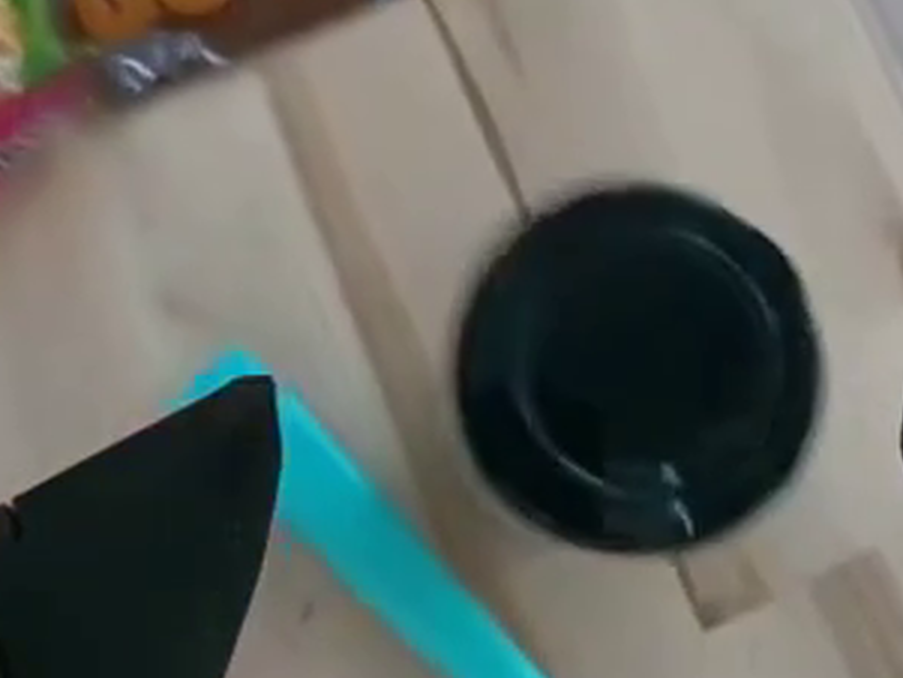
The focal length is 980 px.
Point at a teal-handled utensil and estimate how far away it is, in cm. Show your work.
Pixel: (382, 574)
Edges: (408, 646), (468, 592)
Size in pixels = sqrt((468 - 408)^2 + (646 - 592)^2) = 81 px
Actual size ≈ 1.6 cm
Distance from the camera = focal length * actual size / size in pixels = 980 * 1.6 / 81 = 19.4 cm
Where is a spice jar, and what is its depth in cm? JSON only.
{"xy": [640, 364], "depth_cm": 11.6}
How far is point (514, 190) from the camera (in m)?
0.227
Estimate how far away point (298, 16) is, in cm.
23.1
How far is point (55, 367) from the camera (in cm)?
20.8
